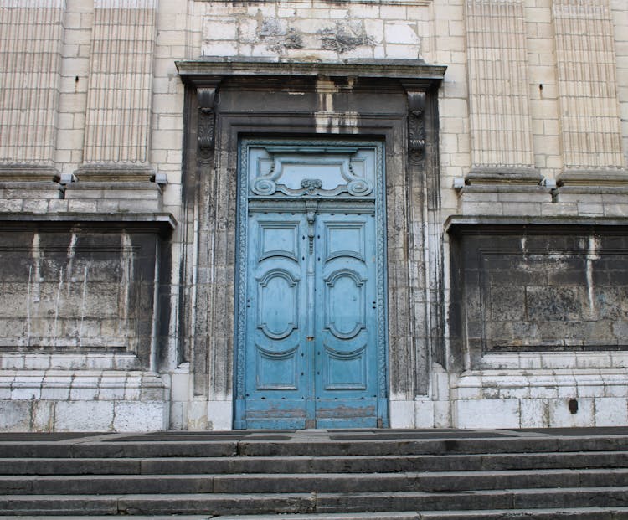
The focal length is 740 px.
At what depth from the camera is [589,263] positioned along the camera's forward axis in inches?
382

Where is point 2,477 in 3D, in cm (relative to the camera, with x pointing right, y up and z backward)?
(-253, -177, -603)

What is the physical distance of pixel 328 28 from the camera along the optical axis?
10531 mm

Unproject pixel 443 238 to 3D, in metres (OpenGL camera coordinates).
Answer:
(1.73, 0.29, -9.93)

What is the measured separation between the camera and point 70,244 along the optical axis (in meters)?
9.47

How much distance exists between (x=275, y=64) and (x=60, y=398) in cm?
512

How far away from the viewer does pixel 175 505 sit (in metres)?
5.59

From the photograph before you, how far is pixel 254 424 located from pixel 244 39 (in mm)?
5287

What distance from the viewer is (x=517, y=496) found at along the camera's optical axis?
5.75 metres

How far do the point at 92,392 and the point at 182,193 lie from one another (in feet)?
9.30

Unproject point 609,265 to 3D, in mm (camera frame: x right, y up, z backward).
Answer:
(3868, -77, -9734)

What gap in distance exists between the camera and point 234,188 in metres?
10.1

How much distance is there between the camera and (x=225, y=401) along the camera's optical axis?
9.48 metres

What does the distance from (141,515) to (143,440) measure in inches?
55.0

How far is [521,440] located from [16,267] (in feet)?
21.3

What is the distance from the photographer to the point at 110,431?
8.88 metres

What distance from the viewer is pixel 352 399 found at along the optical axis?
976 cm

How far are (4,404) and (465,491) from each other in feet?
18.8
